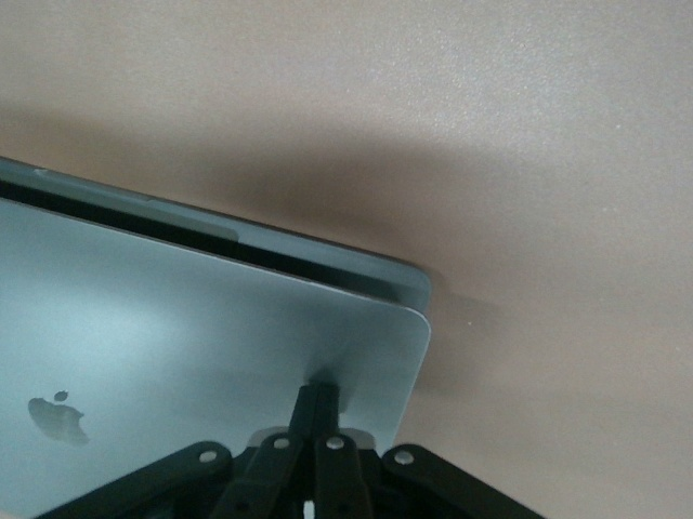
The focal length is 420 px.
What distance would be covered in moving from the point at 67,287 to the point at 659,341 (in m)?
0.234

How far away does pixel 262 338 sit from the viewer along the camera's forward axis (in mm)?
158

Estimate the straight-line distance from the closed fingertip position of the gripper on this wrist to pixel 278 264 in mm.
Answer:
61

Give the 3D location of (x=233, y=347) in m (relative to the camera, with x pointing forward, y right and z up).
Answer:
(0.160, -0.044, -0.033)

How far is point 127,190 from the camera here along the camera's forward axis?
176 millimetres

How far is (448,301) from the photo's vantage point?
0.579ft

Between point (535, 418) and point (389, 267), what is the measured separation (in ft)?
0.324

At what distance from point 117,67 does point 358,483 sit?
0.580 feet

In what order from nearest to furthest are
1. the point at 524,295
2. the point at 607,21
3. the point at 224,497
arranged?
the point at 224,497
the point at 607,21
the point at 524,295

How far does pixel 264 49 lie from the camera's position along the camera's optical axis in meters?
0.158

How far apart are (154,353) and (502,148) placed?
155 mm

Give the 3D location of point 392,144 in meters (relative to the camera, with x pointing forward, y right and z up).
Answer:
(0.161, 0.017, 0.045)

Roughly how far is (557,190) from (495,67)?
0.167ft

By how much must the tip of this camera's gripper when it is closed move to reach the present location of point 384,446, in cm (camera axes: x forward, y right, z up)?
(0.6, 2.5, -1.6)

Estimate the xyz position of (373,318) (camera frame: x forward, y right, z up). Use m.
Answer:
(0.152, 0.009, -0.021)

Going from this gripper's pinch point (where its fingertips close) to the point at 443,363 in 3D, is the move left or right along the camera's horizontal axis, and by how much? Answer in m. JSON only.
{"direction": "right", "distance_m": 0.052}

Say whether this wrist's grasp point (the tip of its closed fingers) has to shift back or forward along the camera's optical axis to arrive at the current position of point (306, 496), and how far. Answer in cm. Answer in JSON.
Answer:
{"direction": "back", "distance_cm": 4.3}

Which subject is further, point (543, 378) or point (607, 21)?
point (543, 378)

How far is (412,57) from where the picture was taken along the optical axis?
0.152 meters

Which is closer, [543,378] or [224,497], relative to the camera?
[224,497]

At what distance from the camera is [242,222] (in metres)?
0.169

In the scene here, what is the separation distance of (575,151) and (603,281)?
0.053 m

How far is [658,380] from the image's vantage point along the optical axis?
0.174 meters

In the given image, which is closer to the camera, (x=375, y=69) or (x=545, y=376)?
(x=375, y=69)

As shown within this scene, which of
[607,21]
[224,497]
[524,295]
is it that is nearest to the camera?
[224,497]

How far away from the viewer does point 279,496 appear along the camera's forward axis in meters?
0.091

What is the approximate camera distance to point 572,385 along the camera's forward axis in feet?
0.590
